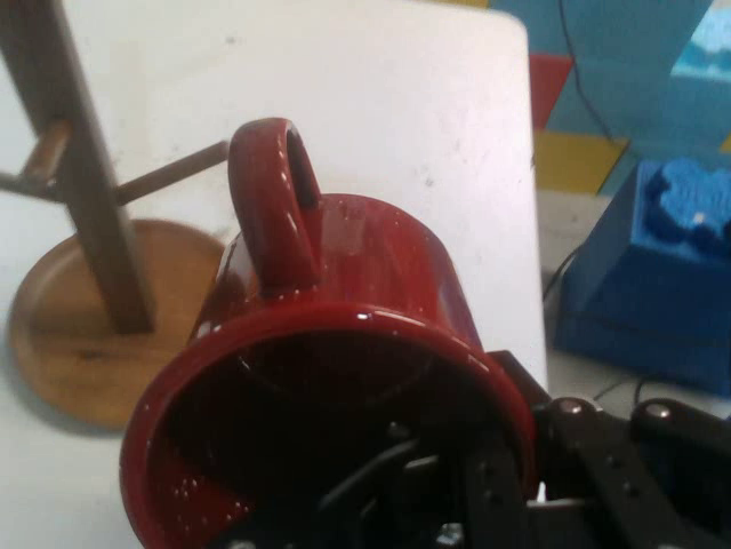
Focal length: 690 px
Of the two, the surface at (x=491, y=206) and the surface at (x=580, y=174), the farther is the surface at (x=580, y=174).
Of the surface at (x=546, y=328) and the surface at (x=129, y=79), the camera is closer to the surface at (x=129, y=79).
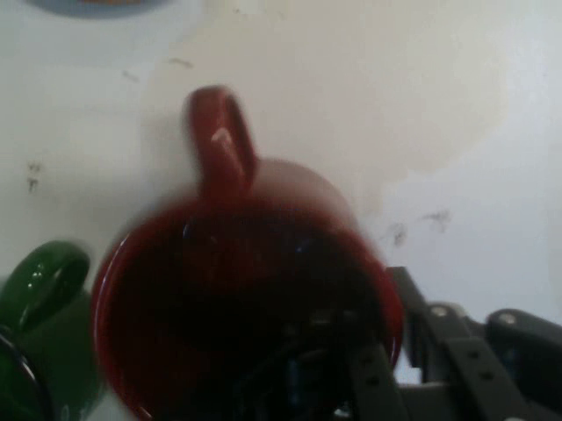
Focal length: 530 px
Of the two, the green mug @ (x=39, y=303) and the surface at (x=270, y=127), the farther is the surface at (x=270, y=127).
